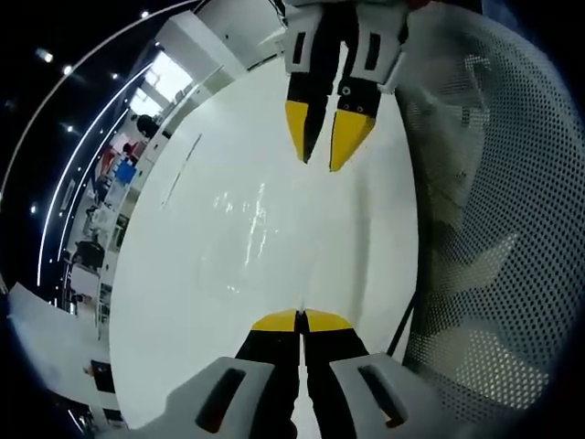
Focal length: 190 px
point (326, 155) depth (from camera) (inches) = 9.5
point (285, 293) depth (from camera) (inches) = 7.5
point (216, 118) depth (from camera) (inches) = 22.6
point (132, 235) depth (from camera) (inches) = 24.6
